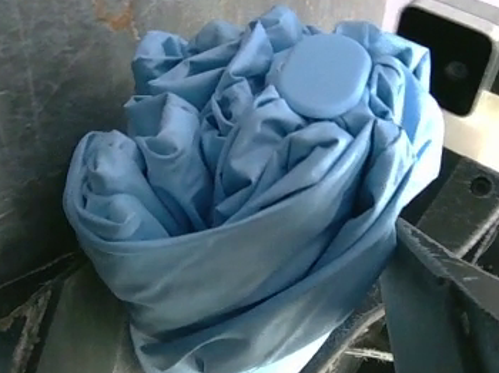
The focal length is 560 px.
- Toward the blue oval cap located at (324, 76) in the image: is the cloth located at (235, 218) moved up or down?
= up
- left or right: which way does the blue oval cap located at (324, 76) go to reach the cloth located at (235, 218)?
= left
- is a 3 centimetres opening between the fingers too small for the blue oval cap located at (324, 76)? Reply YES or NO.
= NO
